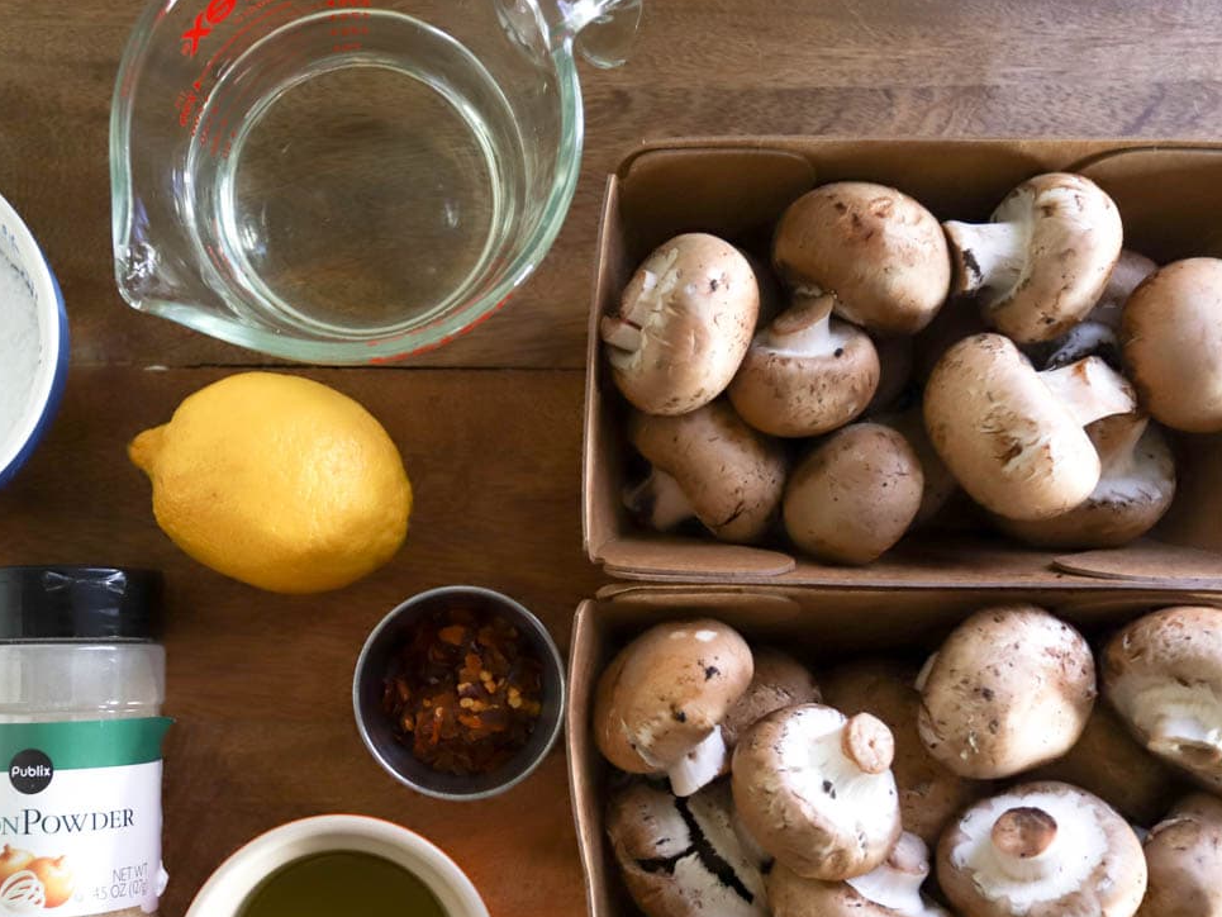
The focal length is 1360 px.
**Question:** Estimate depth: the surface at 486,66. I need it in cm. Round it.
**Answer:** The surface at 486,66 sits about 37 cm away.

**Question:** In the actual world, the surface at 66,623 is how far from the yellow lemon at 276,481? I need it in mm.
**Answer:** Somewhere around 65 mm.

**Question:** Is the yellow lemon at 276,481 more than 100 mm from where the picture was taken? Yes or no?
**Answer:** yes

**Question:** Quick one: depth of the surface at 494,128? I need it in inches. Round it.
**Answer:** That's 15 in.

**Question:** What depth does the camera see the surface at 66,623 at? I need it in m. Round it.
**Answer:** 0.34 m or so.

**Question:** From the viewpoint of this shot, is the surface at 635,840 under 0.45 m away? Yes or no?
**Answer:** yes

